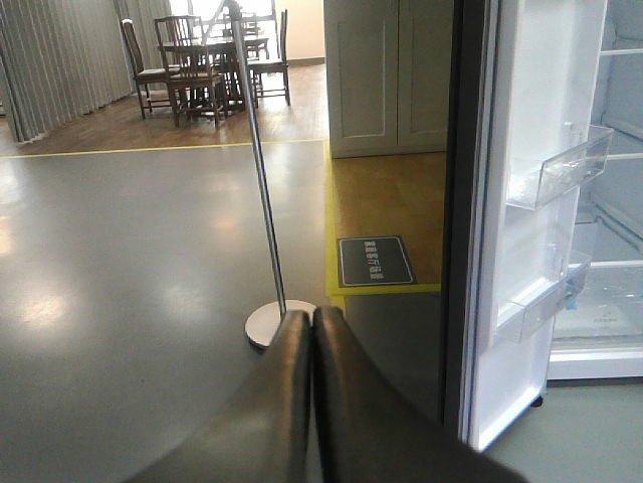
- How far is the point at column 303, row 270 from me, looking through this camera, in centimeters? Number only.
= 211.7
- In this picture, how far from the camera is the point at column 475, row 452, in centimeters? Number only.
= 6.3
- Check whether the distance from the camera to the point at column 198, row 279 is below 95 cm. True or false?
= false
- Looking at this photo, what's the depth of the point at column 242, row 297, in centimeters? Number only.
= 195.2
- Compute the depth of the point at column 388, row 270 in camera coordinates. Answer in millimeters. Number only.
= 2057
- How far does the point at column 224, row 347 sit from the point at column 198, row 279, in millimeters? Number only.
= 527
